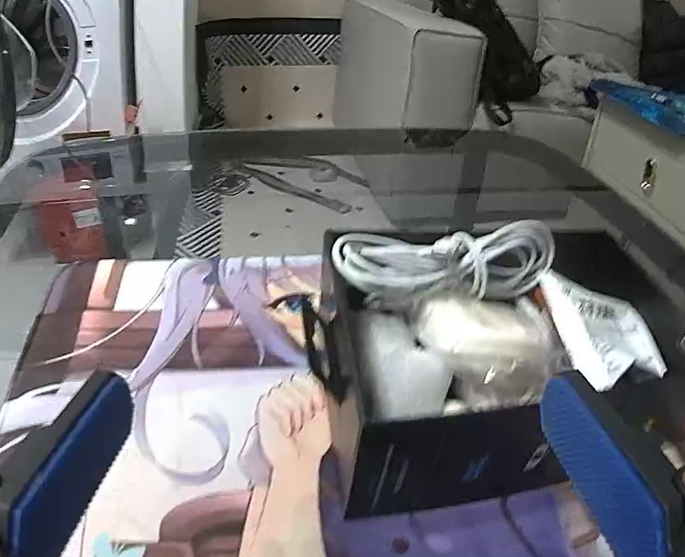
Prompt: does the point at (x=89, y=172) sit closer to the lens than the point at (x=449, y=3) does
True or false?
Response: true

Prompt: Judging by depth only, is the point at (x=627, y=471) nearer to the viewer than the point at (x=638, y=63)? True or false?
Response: true

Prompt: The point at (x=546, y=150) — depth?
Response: It's about 60.5 centimeters away.

